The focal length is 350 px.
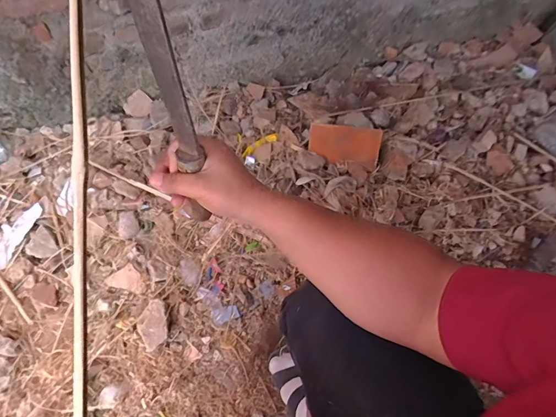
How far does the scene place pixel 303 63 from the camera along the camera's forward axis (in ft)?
4.101

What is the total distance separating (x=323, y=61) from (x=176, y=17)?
0.510 metres

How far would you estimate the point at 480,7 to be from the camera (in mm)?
1316

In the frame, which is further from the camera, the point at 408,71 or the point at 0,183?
the point at 408,71

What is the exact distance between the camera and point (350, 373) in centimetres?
42.1

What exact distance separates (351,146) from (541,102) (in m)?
0.731

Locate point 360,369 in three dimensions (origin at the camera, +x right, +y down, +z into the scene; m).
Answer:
(0.097, 0.191, 0.418)

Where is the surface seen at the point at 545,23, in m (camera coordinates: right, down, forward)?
(1.039, -0.720, 1.378)

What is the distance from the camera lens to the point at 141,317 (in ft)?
2.620

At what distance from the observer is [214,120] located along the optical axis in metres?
1.143

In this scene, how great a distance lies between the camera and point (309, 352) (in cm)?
44.8

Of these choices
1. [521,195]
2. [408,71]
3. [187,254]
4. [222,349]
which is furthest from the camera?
[408,71]

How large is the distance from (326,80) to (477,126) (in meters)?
0.512

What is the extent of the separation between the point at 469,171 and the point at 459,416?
84.5 cm

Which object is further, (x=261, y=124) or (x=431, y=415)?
(x=261, y=124)

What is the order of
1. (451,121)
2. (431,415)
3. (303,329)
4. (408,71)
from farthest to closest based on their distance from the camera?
(408,71) > (451,121) > (303,329) > (431,415)

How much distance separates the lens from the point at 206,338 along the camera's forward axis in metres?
0.826

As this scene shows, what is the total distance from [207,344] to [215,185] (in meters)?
0.567

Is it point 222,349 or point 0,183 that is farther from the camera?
point 0,183

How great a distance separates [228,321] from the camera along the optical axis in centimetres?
82.8

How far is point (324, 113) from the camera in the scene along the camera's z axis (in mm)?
1121

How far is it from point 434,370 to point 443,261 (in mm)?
115

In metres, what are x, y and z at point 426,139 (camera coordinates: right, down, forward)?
(0.471, -0.219, 1.124)
